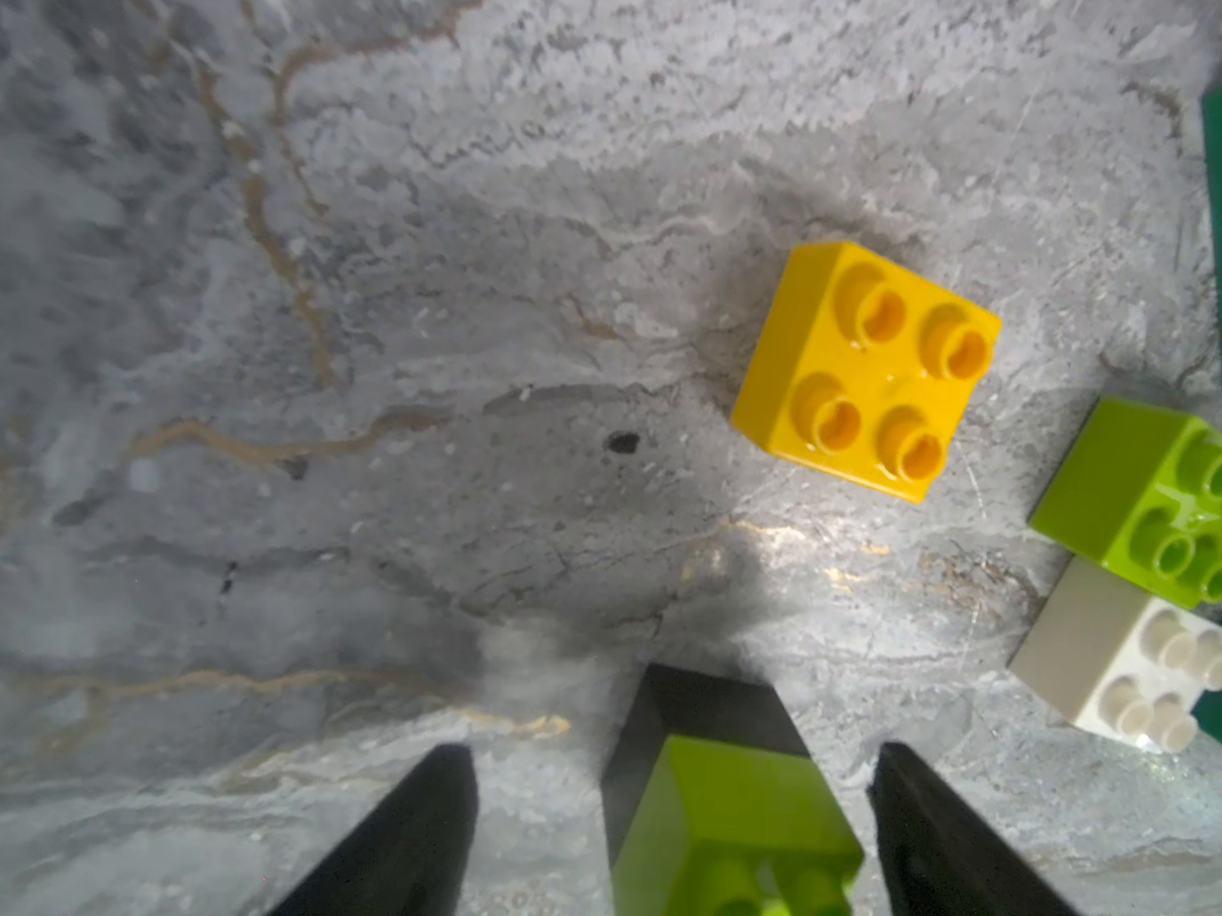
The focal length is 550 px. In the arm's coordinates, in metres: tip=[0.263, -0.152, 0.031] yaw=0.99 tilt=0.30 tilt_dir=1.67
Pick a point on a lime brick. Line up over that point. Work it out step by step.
Lime brick: at (729, 860)
Where the gripper would land: (676, 783)
Error right in the picture: about 0.003 m
Error up in the picture: about 0.009 m (as if seen from straight overhead; perspective puts the point's pixel below the landing spot)
Picture right, in the arm's axes = (cos(yaw), sin(yaw)) = (cos(0.99), sin(0.99)) = (0.549, 0.836)
Picture up, in the arm's axes = (-sin(yaw), cos(yaw)) = (-0.836, 0.549)
Move = error right * picture right + error up * picture up = 0.003 * (0.549, 0.836) + 0.009 * (-0.836, 0.549) = (-0.006, 0.007) m
Goal = tip + move = (0.263, -0.152) + (-0.006, 0.007) = (0.257, -0.145) m
Distance to move = sqrt((-0.006)^2 + 0.007^2) = 0.009 m
Already lined up (within 0.02 m)? 0.009 < 0.02, so yes
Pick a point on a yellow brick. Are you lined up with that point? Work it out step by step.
Yellow brick: at (865, 370)
Where the gripper would land: (676, 783)
Error right in the picture: about 0.032 m
Error up in the picture: about 0.065 m
Picture right, in the arm's axes = (cos(yaw), sin(yaw)) = (cos(0.99), sin(0.99)) = (0.549, 0.836)
Picture up, in the arm's axes = (-sin(yaw), cos(yaw)) = (-0.836, 0.549)
Move = error right * picture right + error up * picture up = 0.032 * (0.549, 0.836) + 0.065 * (-0.836, 0.549) = (-0.037, 0.062) m
Goal = tip + move = (0.263, -0.152) + (-0.037, 0.062) = (0.226, -0.090) m
Distance to move = sqrt((-0.037)^2 + 0.062^2) = 0.072 m
Lined up (within 0.02 m)? 0.072 >= 0.02, so no
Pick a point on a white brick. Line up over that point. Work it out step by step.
White brick: at (1117, 667)
Where the gripper would land: (676, 783)
Error right in the picture: about 0.100 m
Error up in the picture: about 0.003 m
Picture right, in the arm's axes = (cos(yaw), sin(yaw)) = (cos(0.99), sin(0.99)) = (0.549, 0.836)
Picture up, in the arm's axes = (-sin(yaw), cos(yaw)) = (-0.836, 0.549)
Move = error right * picture right + error up * picture up = 0.100 * (0.549, 0.836) + 0.003 * (-0.836, 0.549) = (0.052, 0.085) m
Goal = tip + move = (0.263, -0.152) + (0.052, 0.085) = (0.315, -0.067) m
Distance to move = sqrt(0.052^2 + 0.085^2) = 0.100 m
Already lined up (within 0.02 m)? 0.100 >= 0.02, so no
